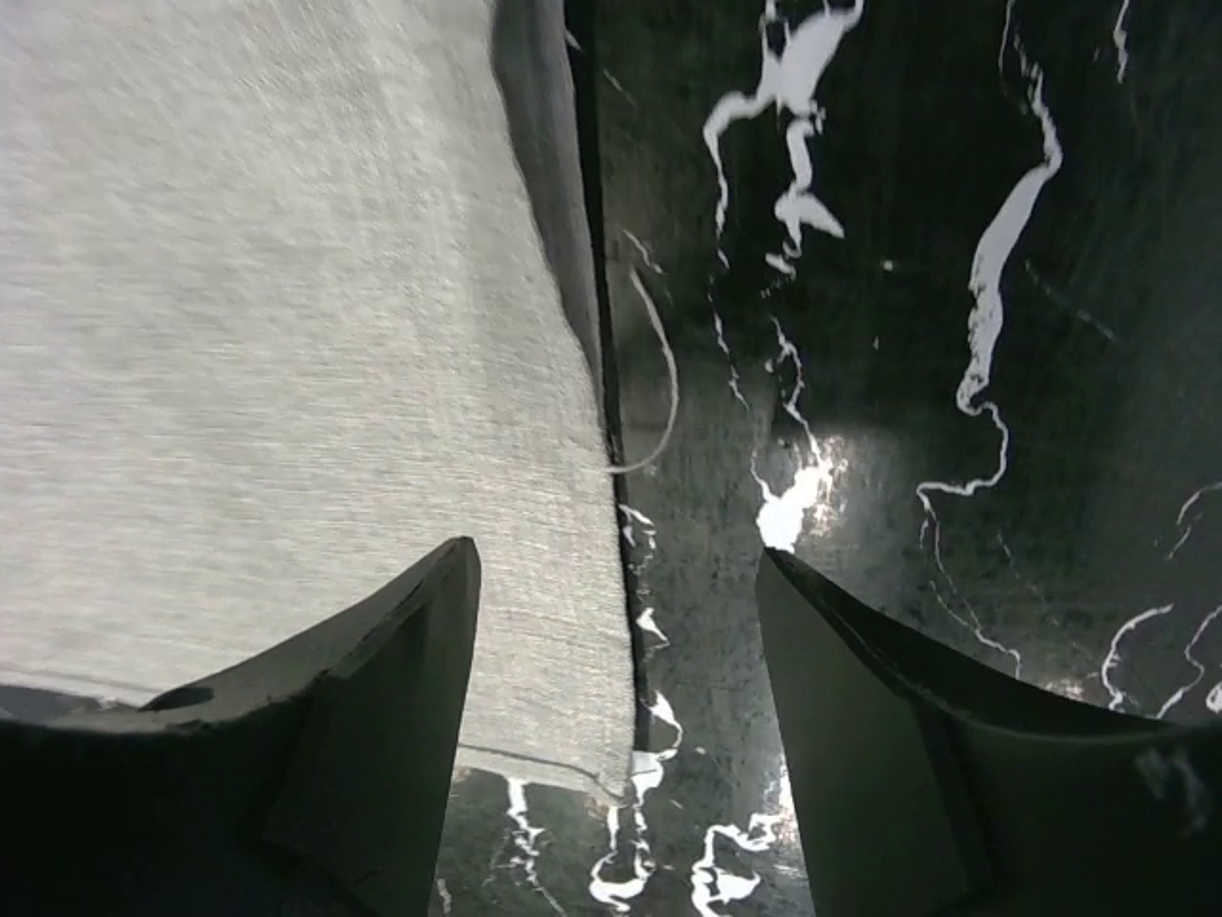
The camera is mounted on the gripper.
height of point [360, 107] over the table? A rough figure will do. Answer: Its height is 0 centimeters.
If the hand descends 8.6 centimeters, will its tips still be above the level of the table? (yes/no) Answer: no
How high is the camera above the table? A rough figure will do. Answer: It's 15 centimeters up.
